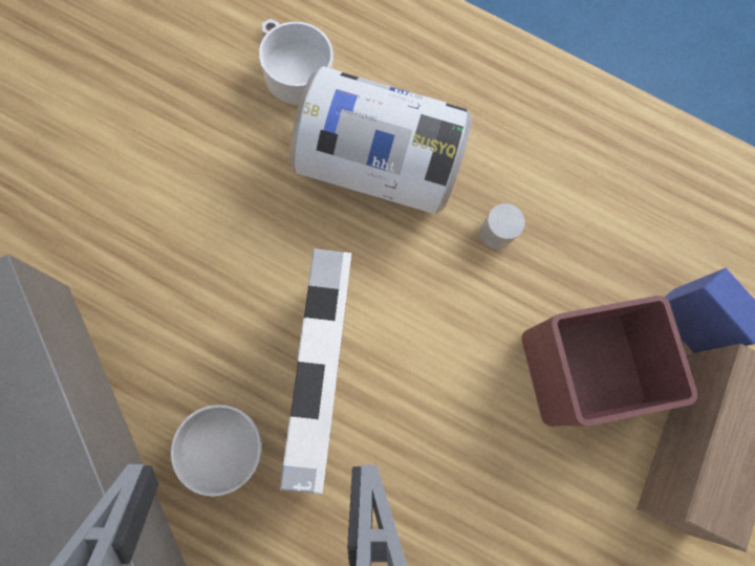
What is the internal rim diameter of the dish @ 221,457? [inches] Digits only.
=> 2.0
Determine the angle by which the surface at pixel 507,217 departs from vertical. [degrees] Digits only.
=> 90
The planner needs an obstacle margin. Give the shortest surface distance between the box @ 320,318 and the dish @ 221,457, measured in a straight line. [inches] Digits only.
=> 0.8
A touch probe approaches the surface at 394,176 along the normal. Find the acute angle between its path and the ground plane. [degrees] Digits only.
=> 32
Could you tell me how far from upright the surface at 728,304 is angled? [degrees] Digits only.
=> 89
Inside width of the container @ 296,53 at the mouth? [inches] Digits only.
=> 2.0
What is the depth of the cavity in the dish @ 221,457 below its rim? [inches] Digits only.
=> 0.6
